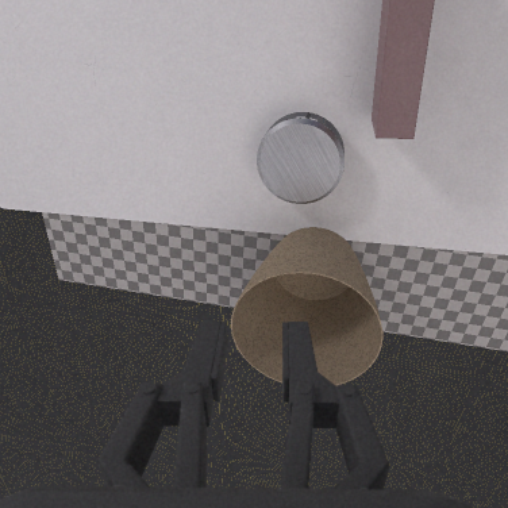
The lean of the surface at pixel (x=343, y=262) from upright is 9°.
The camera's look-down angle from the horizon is 57°.
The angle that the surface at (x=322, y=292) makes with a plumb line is 88°.
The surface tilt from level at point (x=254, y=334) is 82°.
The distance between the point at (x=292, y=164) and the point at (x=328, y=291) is 17.5 cm.
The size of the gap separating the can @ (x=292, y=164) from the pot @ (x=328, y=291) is 3.5 cm.
